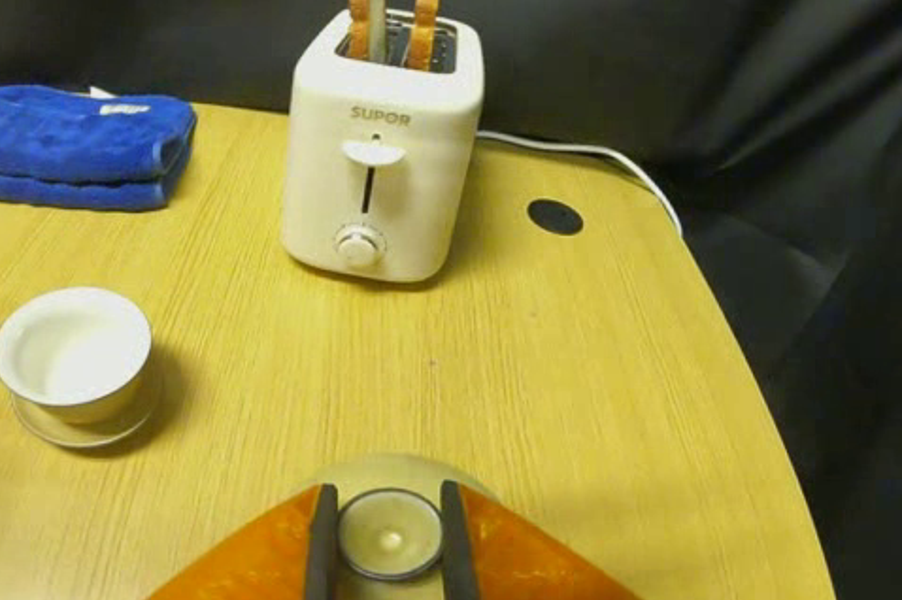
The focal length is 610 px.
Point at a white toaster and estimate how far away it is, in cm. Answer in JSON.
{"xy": [380, 153], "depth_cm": 36.5}
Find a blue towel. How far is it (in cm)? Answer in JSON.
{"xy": [27, 144], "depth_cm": 48.8}
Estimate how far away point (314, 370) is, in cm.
37.4
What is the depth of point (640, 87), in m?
0.566
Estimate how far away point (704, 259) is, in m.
0.683
